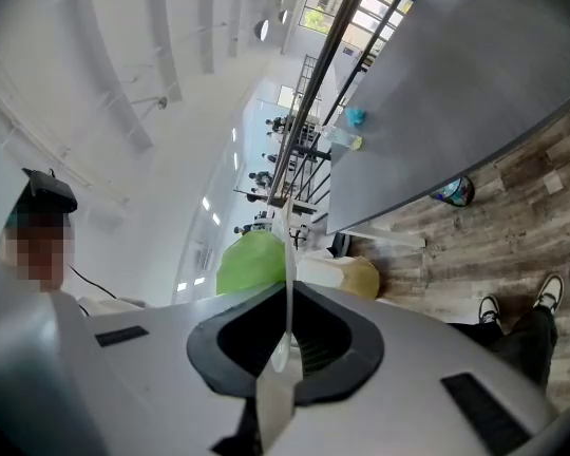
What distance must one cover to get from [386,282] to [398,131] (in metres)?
1.058

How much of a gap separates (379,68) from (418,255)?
1.054 meters

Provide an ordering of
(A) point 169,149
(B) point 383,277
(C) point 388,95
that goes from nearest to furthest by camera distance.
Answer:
(C) point 388,95 → (B) point 383,277 → (A) point 169,149

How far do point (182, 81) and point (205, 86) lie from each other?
58.3cm

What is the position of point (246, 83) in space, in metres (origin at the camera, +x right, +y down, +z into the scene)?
(-1.037, -3.640, 3.055)

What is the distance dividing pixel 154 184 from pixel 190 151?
867 mm

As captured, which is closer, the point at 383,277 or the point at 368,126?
the point at 368,126

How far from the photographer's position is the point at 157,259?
2.116m

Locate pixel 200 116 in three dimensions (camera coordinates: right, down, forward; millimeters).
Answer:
(-1775, -2216, 2566)

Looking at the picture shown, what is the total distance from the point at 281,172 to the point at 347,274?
124.2 centimetres

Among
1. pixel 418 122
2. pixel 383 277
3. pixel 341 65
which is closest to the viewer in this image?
pixel 418 122

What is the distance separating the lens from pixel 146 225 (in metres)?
2.068

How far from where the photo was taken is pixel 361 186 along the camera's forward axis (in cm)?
52.1

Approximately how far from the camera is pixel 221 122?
9.010ft

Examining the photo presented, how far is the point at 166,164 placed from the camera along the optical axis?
226.7cm

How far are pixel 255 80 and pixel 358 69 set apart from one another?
4200 millimetres

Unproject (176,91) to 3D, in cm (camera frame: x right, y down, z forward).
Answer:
(-227.9, -270.5, 219.1)

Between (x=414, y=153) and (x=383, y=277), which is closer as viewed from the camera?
(x=414, y=153)

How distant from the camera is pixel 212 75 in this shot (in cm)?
270.1

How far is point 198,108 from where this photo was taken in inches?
100.85

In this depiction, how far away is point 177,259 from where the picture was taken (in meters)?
2.253

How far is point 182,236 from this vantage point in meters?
2.312
